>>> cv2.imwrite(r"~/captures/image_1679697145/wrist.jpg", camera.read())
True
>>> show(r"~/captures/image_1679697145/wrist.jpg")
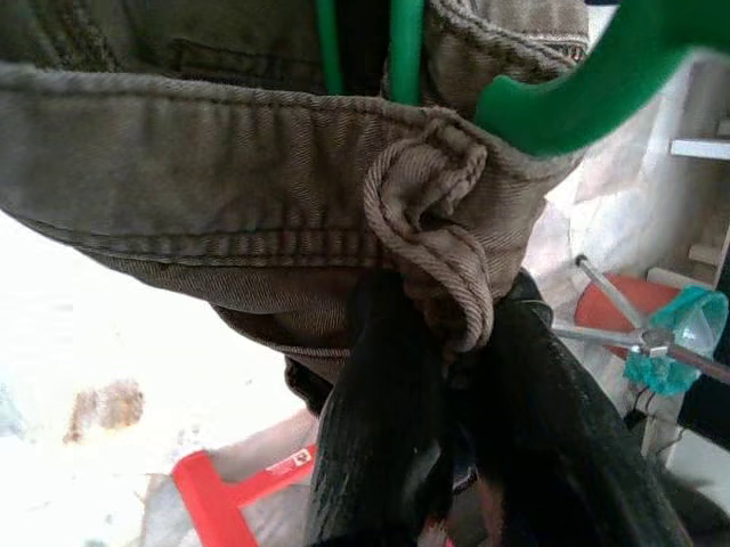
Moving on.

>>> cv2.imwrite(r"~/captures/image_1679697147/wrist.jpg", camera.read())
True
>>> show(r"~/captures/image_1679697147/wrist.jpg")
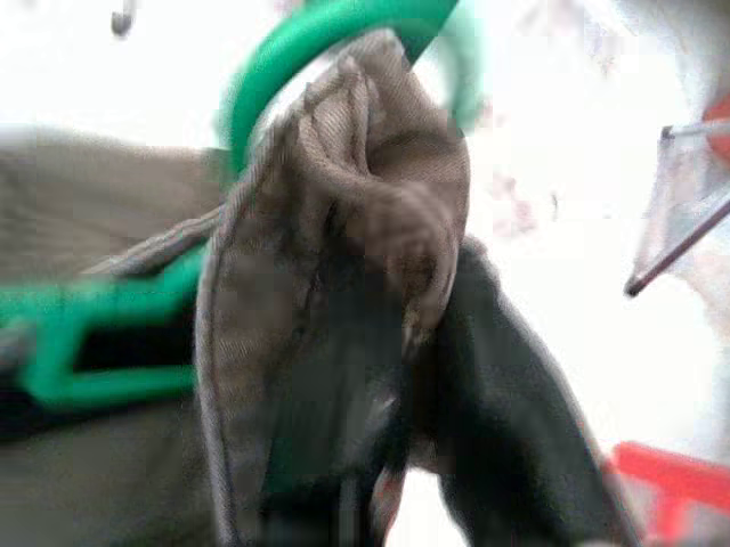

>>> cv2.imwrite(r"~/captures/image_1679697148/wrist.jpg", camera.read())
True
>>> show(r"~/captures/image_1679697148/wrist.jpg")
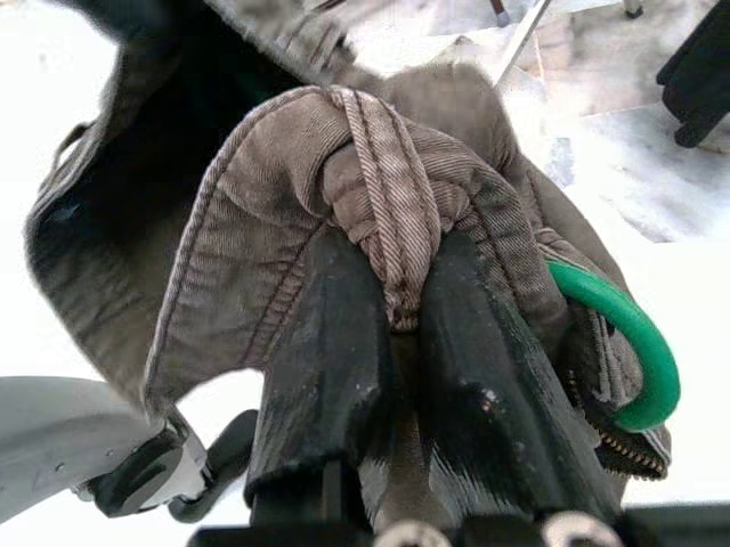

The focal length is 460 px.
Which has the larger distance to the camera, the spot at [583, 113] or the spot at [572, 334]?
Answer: It would be the spot at [583, 113].
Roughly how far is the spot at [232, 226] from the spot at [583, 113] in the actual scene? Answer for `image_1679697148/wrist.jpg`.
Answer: Estimated: 992 millimetres.
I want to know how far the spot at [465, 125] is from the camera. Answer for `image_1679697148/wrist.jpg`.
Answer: 110 millimetres from the camera.
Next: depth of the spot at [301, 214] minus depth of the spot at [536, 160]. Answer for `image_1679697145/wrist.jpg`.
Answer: It's 30 millimetres deeper.
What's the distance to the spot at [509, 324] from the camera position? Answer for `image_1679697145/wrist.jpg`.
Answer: It's 65 millimetres away.
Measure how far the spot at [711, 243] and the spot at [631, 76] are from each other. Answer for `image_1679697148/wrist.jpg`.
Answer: The distance is about 386 millimetres.
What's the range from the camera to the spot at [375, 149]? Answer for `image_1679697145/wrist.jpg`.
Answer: Its depth is about 77 millimetres.
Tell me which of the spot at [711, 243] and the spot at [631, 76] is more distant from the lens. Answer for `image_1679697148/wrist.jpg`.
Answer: The spot at [631, 76] lies farther out.
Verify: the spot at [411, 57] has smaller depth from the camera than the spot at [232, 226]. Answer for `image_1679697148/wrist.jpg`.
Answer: no
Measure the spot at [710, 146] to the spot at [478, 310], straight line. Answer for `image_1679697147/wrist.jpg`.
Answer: My estimate is 1083 millimetres.
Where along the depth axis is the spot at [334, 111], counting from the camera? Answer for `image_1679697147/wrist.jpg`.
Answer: Depth: 71 millimetres.
